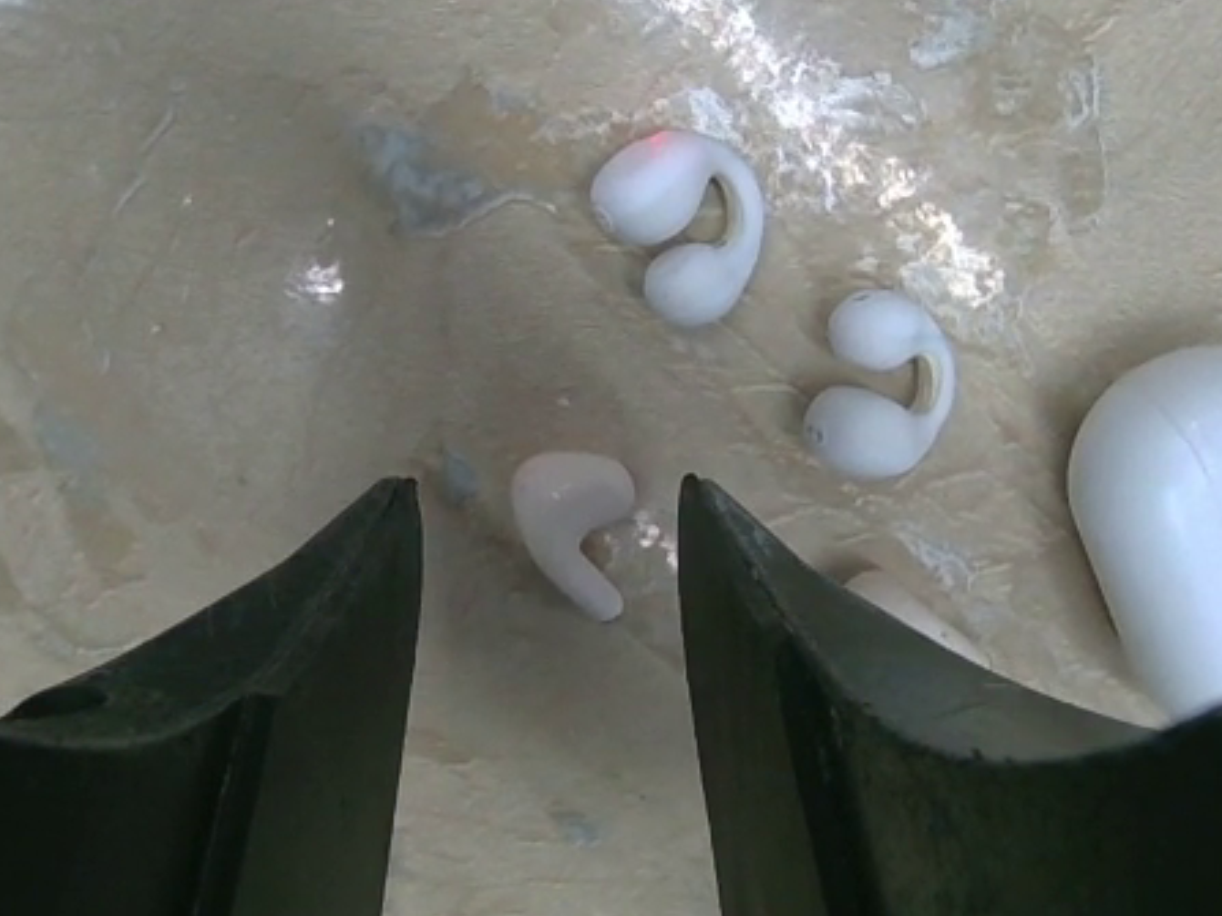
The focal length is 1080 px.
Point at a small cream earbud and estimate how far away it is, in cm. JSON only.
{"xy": [649, 192], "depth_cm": 14.4}
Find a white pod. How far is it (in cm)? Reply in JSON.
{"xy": [569, 493], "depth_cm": 17.1}
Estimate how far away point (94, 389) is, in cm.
16.3
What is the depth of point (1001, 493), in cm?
17.4
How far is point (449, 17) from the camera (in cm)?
15.0
